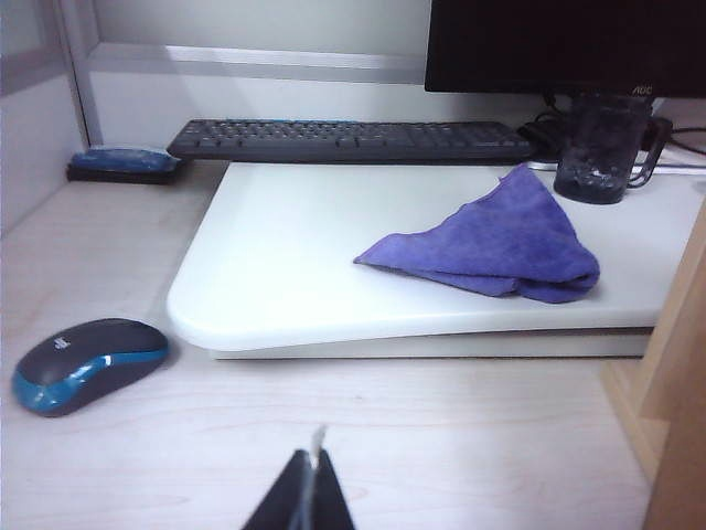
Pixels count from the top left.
**Judging by depth only, is the spot at pixel (x=3, y=454) nearer to the viewer than the white raised platform at (x=277, y=266)? Answer "NOT_FOUND" if you can't see it.**
yes

**Find a black-and-blue mouse and give the pixel. Answer "NOT_FOUND" if you can't see it.**
(x=83, y=362)

**Find the crumpled purple cloth and give the pixel. Answer "NOT_FOUND" if you can't see it.**
(x=491, y=248)

**i need the depth for the dark keyboard at (x=348, y=139)
Round it. Answer "NOT_FOUND" if you can't see it.**
about 0.63 m

**How much distance separates the camera from the spot at pixel (x=228, y=300)? Round it.**
about 0.35 m

**The spot at pixel (x=354, y=20) — depth? Round it.**
about 0.70 m

